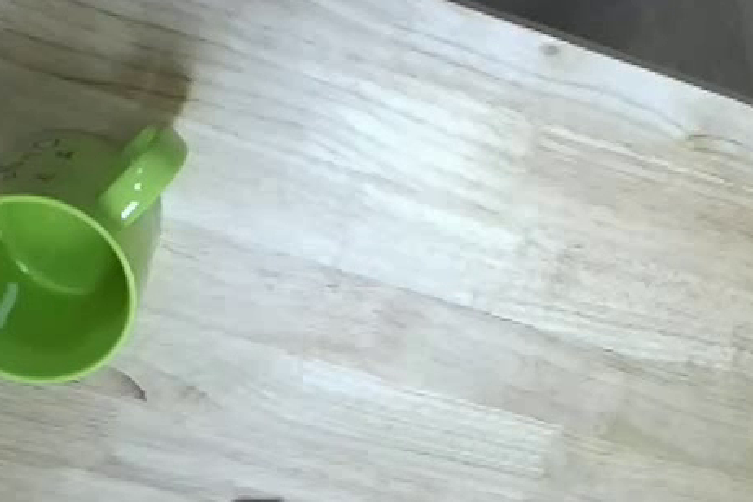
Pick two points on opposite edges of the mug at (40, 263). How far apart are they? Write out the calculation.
Physical size ≈ 11.6 cm
Edges: (5, 377), (81, 132)
Apparent size = √((81 - 5)² + (377 - 132)²) = 257 px
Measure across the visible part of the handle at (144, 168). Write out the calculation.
Physical size ≈ 4.6 cm
Edges: (109, 215), (173, 130)
Apparent size = √((173 - 109)² + (215 - 130)²) = 106 px
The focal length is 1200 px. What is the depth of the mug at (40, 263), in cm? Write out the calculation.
Depth = focal length × physical size / apparent size = 1200 × 11.6 / 257 = 54.2 cm
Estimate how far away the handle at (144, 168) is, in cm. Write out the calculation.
Depth = focal length × physical size / apparent size = 1200 × 4.6 / 106 = 52.1 cm
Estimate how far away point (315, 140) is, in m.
0.57
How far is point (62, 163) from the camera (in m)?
0.51
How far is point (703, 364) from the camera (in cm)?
63.4
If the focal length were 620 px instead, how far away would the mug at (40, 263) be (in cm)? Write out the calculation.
Depth = focal length × physical size / apparent size = 620 × 11.6 / 257 = 28.0 cm
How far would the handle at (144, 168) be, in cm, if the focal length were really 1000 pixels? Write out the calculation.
Depth = focal length × physical size / apparent size = 1000 × 4.6 / 106 = 43.4 cm
